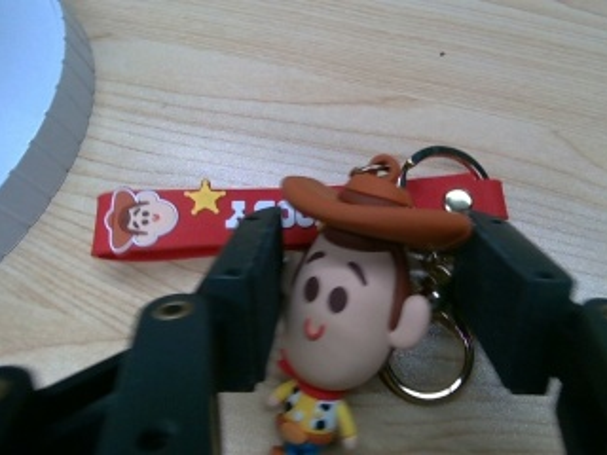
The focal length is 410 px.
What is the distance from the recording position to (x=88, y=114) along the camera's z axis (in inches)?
5.52

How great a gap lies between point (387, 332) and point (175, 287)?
6.4 centimetres

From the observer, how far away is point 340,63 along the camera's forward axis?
141 millimetres

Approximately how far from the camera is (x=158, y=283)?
0.12 meters

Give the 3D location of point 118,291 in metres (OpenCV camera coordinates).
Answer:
(-0.050, 0.017, 0.116)

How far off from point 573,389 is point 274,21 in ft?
0.48

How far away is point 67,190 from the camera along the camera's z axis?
130 mm

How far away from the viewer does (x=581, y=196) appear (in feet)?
0.37

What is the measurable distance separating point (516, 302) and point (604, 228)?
68 mm

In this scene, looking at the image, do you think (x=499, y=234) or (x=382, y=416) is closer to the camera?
(x=499, y=234)

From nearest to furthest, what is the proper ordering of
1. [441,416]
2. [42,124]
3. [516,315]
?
[516,315]
[441,416]
[42,124]

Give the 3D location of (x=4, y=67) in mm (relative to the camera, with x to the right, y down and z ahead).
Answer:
(-92, -49, 134)

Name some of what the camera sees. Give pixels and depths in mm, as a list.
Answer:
- red strap [152,222]: 106 mm
- cowboy-figure keychain [348,313]: 74 mm

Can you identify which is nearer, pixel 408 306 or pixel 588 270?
pixel 408 306

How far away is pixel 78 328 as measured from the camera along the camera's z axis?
0.11 metres

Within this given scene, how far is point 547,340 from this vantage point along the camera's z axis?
64 mm

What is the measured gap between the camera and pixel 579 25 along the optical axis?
0.14 meters

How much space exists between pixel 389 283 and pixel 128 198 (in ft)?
0.23
